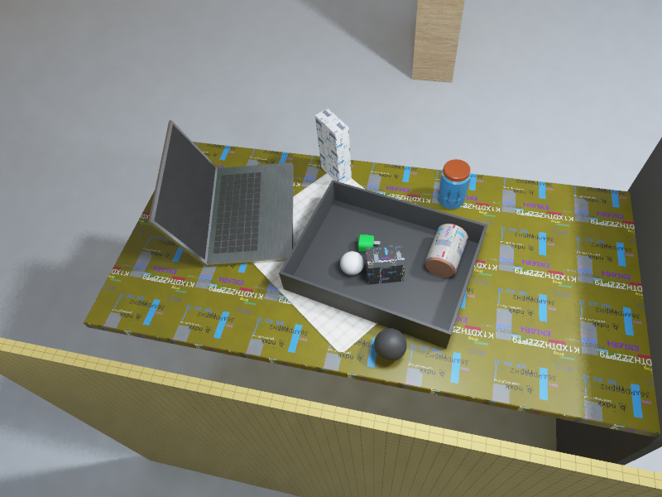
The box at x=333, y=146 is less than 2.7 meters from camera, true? yes
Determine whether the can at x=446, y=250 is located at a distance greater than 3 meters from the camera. no
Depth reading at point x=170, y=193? 1.20 meters
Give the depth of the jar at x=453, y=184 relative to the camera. 1.23 meters
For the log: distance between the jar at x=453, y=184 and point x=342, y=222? 0.29 meters
